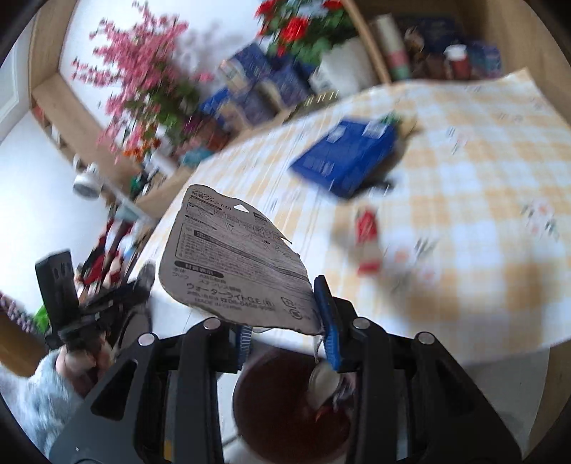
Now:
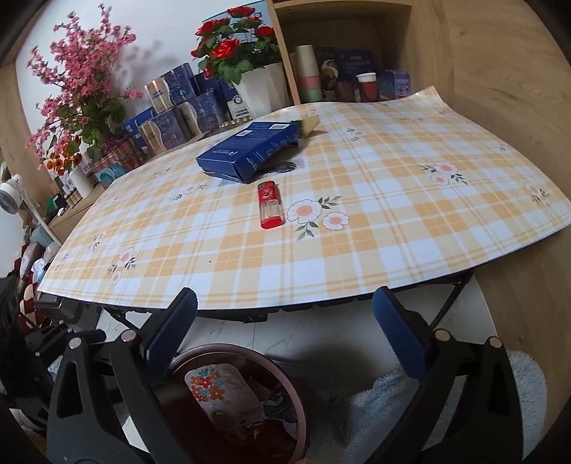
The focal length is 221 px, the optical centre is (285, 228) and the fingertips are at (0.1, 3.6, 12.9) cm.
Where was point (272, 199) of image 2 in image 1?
[370, 237]
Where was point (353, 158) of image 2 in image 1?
[455, 182]
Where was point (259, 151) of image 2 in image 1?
[357, 169]
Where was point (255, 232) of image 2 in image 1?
[352, 277]
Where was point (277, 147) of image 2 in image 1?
[375, 164]
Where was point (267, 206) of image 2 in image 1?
[366, 245]
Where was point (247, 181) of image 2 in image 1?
[345, 202]
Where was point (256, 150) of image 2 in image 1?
[353, 167]
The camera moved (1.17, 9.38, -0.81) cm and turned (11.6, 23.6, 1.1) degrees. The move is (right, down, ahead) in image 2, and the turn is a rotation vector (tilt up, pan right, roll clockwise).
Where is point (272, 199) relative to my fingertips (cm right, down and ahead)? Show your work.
Match in image 1: (370, 237)
Lens distortion: small
Corrected for the turn = (370, 237) rotated by (-11.6, -23.6, -1.1) degrees = (276, 281)
Shift in y = 281 - 199 = 82 px
Pixels from centre = 281 - 228 = 53 px
Depth = (focal length * move down - pixels from centre * move ahead) / shift = (221 * 9.38 - 53 * (-0.81)) / 82 = (2072.98 - (-42.93)) / 82 = 2115.91 / 82 = 25.8 cm
Right of the camera: about -1.6 cm
Down from the camera: about -3.5 cm
Offset = (right, down, depth) - fingertips = (-1.6, -3.5, 25.8) - (0.1, 3.6, 12.9) = (-1.7, -7.1, 12.9) cm
Between the fingers? no
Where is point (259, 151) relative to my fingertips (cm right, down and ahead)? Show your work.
Match in image 1: (357, 169)
Lens distortion: small
Corrected for the turn = (357, 169) rotated by (-11.6, -23.6, -1.1) degrees = (262, 217)
Shift in y = 217 - 151 = 66 px
Pixels from centre = 217 - 228 = -11 px
Depth = (focal length * move down - pixels from centre * move ahead) / shift = (221 * 9.38 - (-11) * (-0.81)) / 66 = (2072.98 - 8.91) / 66 = 2064.07 / 66 = 31.3 cm
Right of the camera: about -3.9 cm
Down from the camera: about -11.5 cm
Offset = (right, down, depth) - fingertips = (-3.9, -11.5, 31.3) - (0.1, 3.6, 12.9) = (-4.0, -15.1, 18.4) cm
Between the fingers? no
